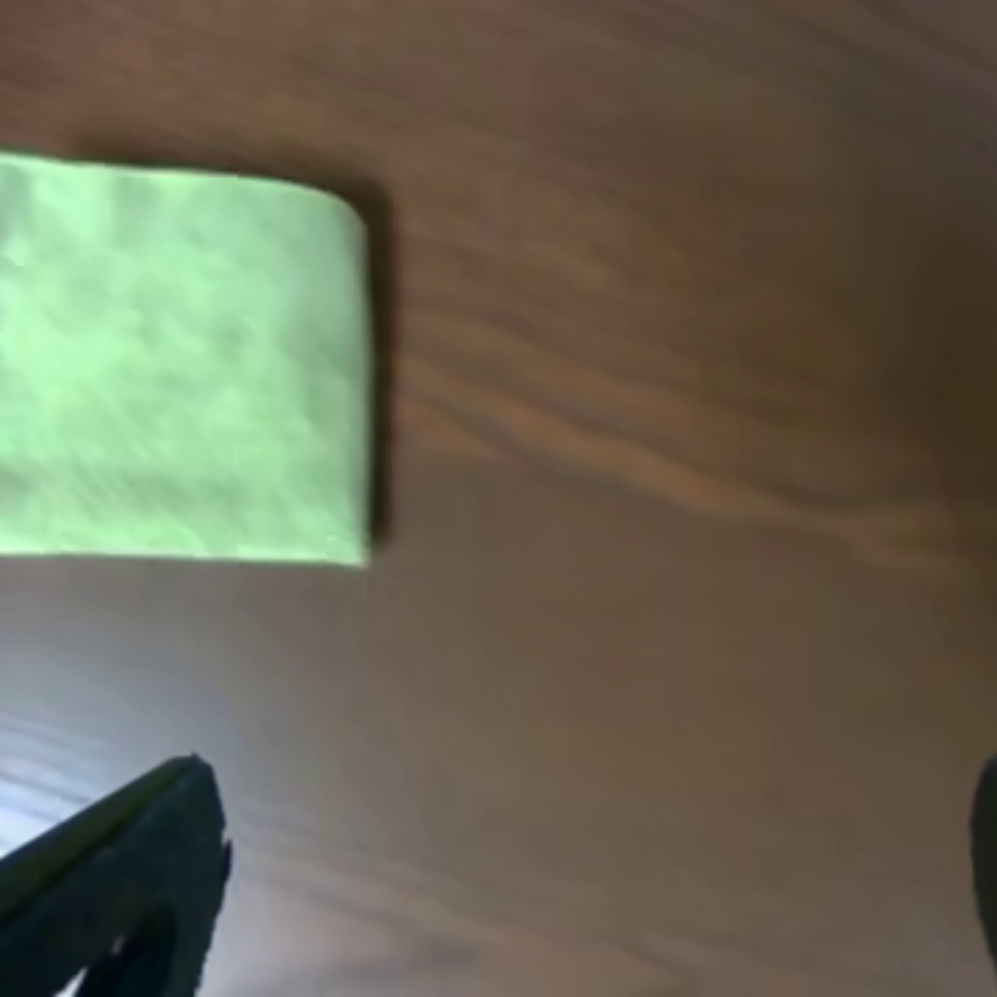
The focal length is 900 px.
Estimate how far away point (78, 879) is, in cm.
6.9
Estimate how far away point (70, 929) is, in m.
0.068
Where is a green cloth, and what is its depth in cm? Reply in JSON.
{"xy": [123, 308], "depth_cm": 28.2}
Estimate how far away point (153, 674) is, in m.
0.319
